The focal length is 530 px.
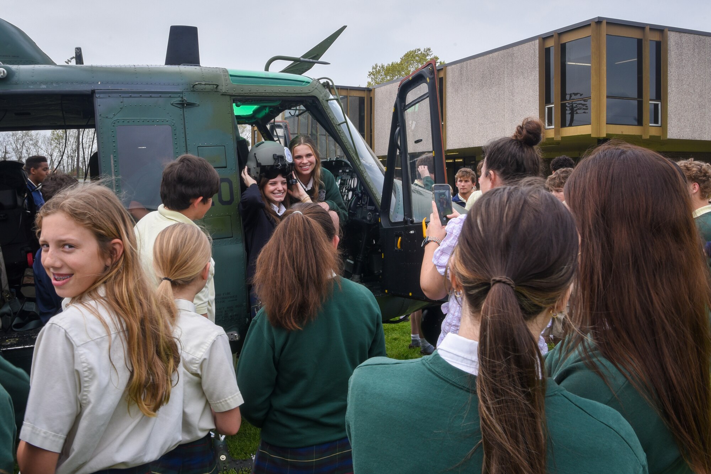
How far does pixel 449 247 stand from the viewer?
242cm

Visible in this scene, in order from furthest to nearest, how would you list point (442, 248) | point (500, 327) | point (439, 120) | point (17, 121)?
1. point (17, 121)
2. point (439, 120)
3. point (442, 248)
4. point (500, 327)

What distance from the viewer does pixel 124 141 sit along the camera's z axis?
3.79 metres

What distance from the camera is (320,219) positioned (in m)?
2.33

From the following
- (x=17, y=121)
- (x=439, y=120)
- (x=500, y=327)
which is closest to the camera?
(x=500, y=327)

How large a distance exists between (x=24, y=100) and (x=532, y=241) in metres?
4.09

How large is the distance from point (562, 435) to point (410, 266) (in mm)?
3042

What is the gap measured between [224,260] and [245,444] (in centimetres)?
138

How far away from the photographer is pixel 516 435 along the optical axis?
97 centimetres

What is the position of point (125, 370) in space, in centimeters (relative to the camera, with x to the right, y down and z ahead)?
(-70, 40, 161)

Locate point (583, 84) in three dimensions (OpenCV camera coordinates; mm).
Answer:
(7354, -4920, 17109)

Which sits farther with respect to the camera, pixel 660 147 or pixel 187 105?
pixel 660 147

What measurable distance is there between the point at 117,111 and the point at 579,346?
139 inches

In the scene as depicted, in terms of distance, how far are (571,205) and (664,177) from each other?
233 millimetres

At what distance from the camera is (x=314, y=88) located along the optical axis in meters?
4.43

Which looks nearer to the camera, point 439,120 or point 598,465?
point 598,465

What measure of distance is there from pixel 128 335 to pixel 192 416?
1.58 feet

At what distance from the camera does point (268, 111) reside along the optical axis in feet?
18.6

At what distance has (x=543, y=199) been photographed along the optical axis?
1.11 m

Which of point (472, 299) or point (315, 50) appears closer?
point (472, 299)

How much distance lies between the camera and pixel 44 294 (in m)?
3.76

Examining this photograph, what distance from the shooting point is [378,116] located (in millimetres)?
22375

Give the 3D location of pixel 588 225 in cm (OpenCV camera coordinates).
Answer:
(62, -3, 140)
